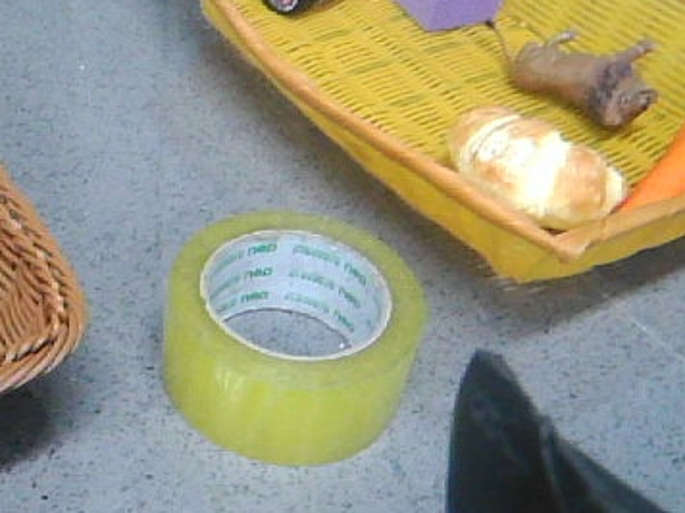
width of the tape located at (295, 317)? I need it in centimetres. Roughly 10.2 centimetres.
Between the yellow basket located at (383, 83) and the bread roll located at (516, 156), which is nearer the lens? The bread roll.
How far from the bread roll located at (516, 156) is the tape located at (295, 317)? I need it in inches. Roughly 5.5 inches.
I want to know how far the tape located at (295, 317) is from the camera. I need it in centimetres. Roughly 46.1 centimetres.
